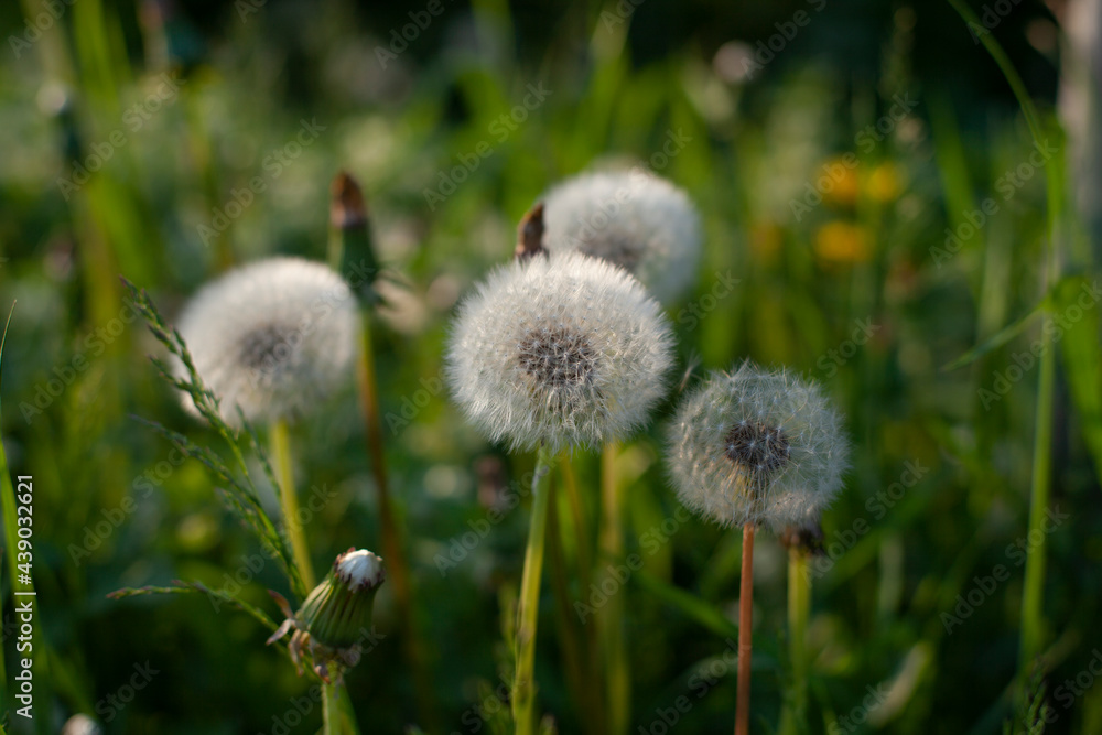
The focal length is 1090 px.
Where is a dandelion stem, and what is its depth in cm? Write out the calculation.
Location: (390, 528)
Opposite edges: (342, 171), (430, 726)
Size in the image = sqrt((430 - 342)^2 + (726 - 171)^2) = 562 px
Physical size: about 14.6 cm
Depth = focal length * physical size / size in the image = 1090 * 14.6 / 562 = 28.3 cm
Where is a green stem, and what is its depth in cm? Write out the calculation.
Location: (391, 530)
Opposite edges: (365, 309), (431, 728)
Size in the image = sqrt((431 - 365)^2 + (728 - 309)^2) = 424 px
Physical size: about 11.1 cm
Depth = focal length * physical size / size in the image = 1090 * 11.1 / 424 = 28.5 cm
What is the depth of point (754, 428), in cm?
21.5
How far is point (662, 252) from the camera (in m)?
0.28
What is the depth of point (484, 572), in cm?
31.4
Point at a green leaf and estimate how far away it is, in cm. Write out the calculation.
Location: (1000, 337)
Opposite edges: (946, 371), (1051, 302)
Size in the image = sqrt((1051 - 946)^2 + (371 - 302)^2) = 126 px
Physical size: about 2.8 cm
Depth = focal length * physical size / size in the image = 1090 * 2.8 / 126 = 24.2 cm
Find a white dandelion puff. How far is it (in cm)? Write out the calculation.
Location: (560, 354)
Opposite edges: (447, 363), (672, 343)
Size in the image = sqrt((672 - 447)^2 + (363 - 343)^2) = 226 px
Physical size: about 4.6 cm
Depth = focal length * physical size / size in the image = 1090 * 4.6 / 226 = 22.2 cm
